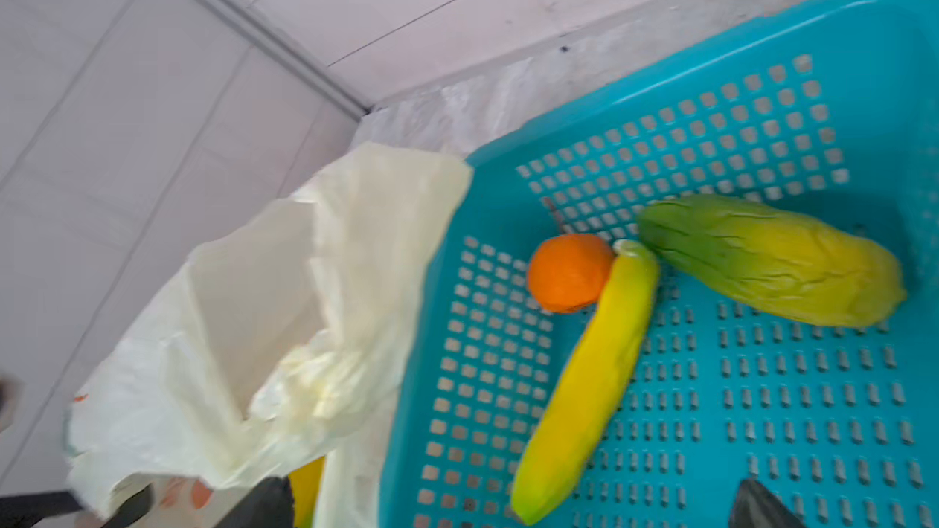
The gripper stays where it is. In which sideways direction in the picture should the long green-yellow fruit at (594, 378) be moved to line up with it? -> left
Left or right: which lateral move takes the gripper toward the orange fruit at (570, 267)? -> right
Which vertical direction in the image is the orange fruit at (570, 267) from the long green-yellow fruit at (594, 378)? Answer up or down. -> up
